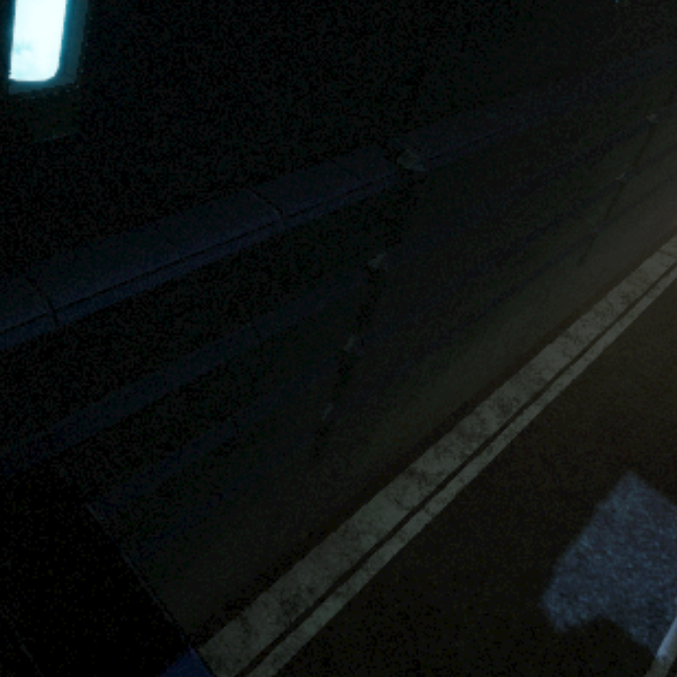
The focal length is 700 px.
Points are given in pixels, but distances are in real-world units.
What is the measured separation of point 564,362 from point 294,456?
315 inches

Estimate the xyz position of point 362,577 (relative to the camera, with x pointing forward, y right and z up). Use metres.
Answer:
(9.40, 0.24, -2.81)

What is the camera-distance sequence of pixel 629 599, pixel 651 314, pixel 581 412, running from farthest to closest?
pixel 651 314 > pixel 581 412 > pixel 629 599

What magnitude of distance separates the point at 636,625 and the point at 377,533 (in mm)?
3332

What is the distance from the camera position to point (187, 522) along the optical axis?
5816 mm

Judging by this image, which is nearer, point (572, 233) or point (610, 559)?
point (572, 233)

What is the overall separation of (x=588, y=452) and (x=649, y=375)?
271 centimetres

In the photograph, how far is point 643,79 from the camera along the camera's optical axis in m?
7.77

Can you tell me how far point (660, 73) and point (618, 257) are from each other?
698 cm

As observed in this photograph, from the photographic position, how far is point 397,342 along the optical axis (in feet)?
22.7

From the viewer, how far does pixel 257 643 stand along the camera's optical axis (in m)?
8.51

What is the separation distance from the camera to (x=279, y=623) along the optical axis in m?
8.73

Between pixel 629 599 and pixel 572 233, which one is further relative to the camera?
pixel 629 599

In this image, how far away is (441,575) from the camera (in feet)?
31.9

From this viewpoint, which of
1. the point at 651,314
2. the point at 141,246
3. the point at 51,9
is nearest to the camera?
the point at 51,9

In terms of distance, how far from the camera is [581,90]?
22.4 feet

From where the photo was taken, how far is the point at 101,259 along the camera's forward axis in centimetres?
342

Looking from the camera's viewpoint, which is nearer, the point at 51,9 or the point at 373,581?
the point at 51,9

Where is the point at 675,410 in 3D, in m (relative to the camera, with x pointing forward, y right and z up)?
(13.14, 5.72, -1.08)

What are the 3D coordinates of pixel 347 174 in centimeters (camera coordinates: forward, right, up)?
(460, 5, 111)

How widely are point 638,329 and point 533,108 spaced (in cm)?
952

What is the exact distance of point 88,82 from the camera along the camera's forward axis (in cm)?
265

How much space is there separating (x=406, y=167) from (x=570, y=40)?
2.41 m
